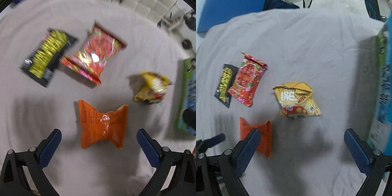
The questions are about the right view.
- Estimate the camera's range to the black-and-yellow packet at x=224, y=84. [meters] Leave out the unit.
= 0.25
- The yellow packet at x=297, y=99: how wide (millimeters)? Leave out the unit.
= 59
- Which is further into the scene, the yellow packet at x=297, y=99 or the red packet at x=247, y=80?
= red packet
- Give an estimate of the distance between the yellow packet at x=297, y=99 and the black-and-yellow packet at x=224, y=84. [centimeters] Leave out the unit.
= 23
